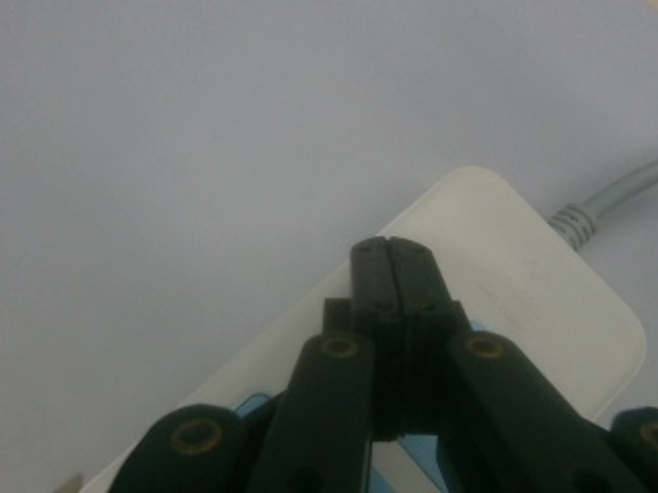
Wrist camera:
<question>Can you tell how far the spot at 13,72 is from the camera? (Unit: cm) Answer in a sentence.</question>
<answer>The depth of the spot at 13,72 is 15.7 centimeters.</answer>
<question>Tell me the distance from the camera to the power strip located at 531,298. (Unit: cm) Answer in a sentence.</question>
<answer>The distance between the lens and the power strip located at 531,298 is 11.5 centimeters.</answer>
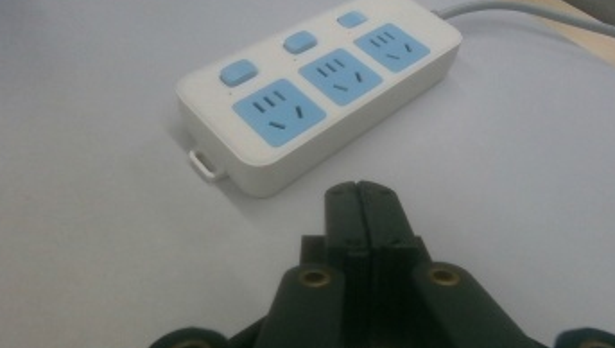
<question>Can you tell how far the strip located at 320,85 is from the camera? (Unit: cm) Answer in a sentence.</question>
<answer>The depth of the strip located at 320,85 is 20.4 centimeters.</answer>
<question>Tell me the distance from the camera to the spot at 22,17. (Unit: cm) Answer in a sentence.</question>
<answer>The distance between the lens and the spot at 22,17 is 25.8 centimeters.</answer>
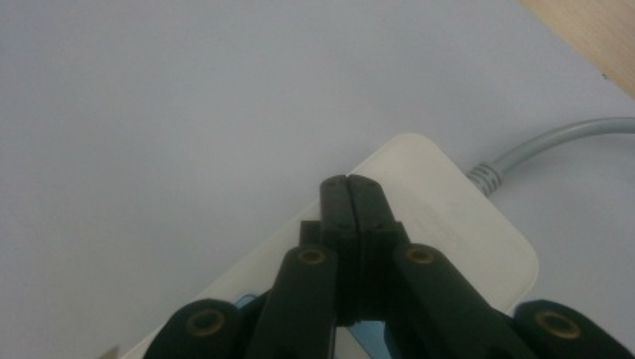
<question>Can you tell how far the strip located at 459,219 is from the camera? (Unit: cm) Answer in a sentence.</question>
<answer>The depth of the strip located at 459,219 is 11.9 centimeters.</answer>
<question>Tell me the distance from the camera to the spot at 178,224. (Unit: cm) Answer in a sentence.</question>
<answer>The distance between the lens and the spot at 178,224 is 14.2 centimeters.</answer>
